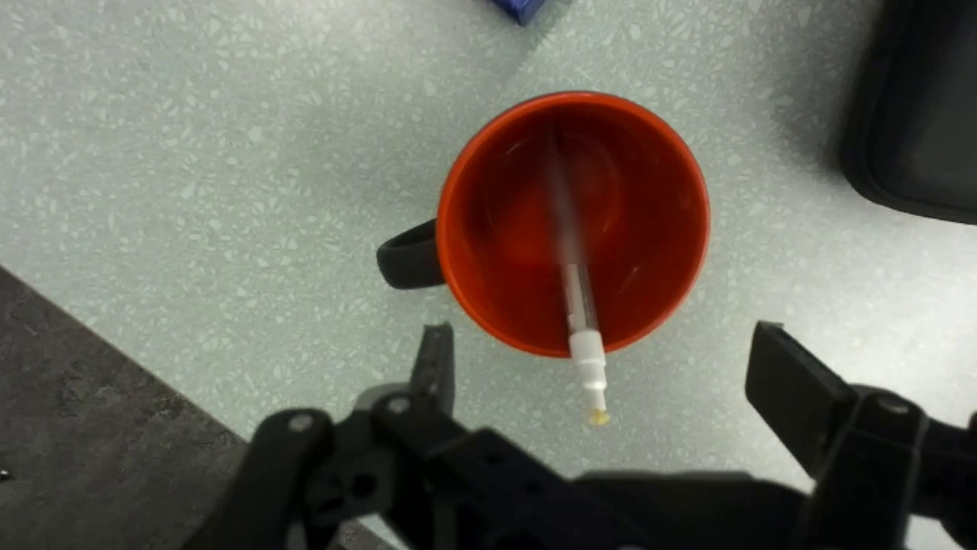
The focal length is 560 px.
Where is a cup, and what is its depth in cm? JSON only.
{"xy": [479, 249], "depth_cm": 23.0}
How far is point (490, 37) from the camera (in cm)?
24.4
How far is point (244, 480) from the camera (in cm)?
9.3
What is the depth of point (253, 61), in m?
0.249
